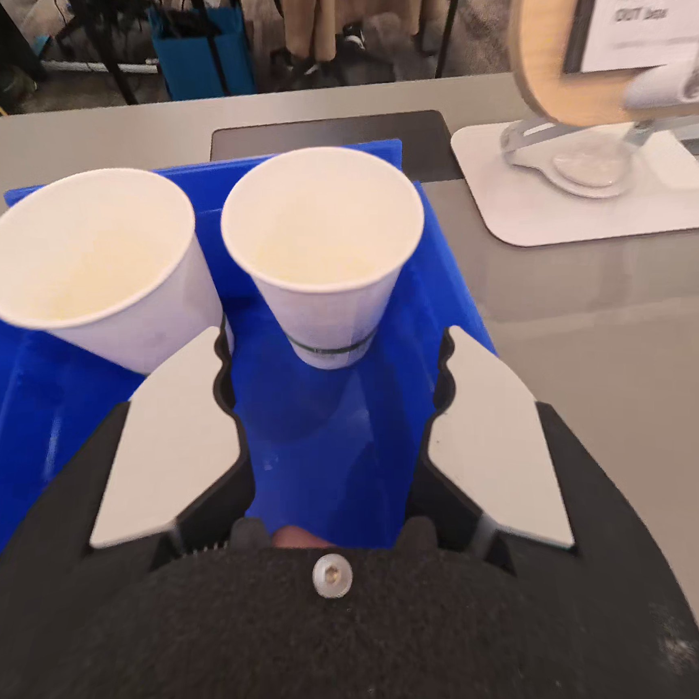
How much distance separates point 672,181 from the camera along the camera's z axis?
1.038 ft

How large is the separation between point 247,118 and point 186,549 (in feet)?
1.43

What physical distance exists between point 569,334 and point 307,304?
21.1cm

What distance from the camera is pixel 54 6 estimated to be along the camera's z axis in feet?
6.99

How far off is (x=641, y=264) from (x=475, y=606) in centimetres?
33.9

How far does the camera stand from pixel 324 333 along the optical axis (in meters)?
0.17

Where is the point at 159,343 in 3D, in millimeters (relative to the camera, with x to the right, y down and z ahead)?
(-94, -3, 156)

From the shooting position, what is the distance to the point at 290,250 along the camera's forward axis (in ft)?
0.47

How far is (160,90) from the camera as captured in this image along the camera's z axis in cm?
169.1

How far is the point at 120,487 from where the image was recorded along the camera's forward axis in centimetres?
6.4

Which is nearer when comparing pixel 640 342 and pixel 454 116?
pixel 640 342

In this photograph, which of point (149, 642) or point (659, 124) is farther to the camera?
point (659, 124)

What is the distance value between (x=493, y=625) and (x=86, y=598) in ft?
0.20

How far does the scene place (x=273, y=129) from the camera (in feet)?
1.17

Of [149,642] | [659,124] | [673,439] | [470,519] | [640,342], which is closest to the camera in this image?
[149,642]

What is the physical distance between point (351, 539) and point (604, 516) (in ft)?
0.50

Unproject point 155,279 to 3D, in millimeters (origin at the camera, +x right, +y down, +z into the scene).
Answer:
(-79, -29, 129)

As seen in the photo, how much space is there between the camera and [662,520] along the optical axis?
19.5 cm

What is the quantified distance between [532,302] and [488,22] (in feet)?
8.87

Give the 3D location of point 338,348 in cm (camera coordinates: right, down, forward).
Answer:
(-0.7, -0.1, 19.3)

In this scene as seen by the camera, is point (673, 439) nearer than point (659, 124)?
Yes

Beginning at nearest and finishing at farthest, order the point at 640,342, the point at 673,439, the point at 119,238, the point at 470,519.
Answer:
the point at 470,519, the point at 119,238, the point at 673,439, the point at 640,342

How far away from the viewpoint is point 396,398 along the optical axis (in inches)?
8.73
